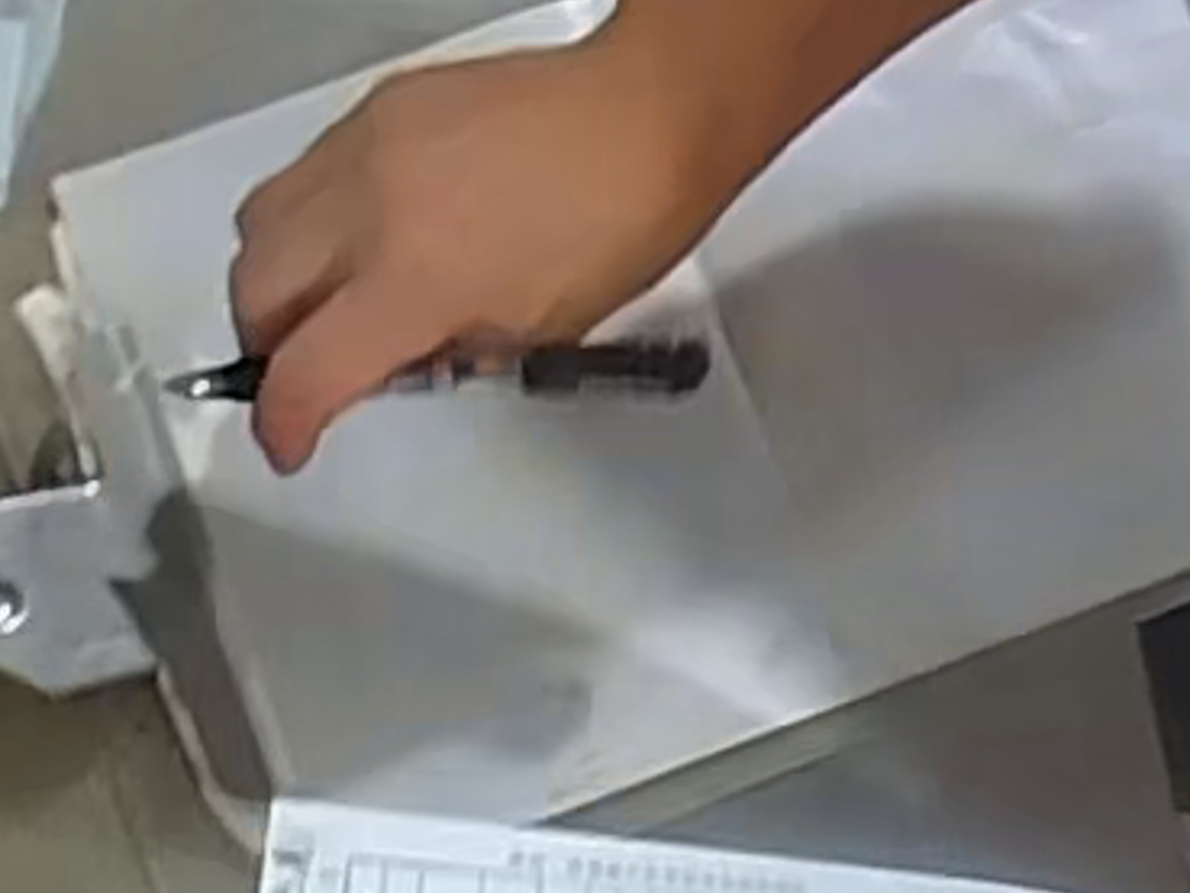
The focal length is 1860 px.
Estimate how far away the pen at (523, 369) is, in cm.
46.8
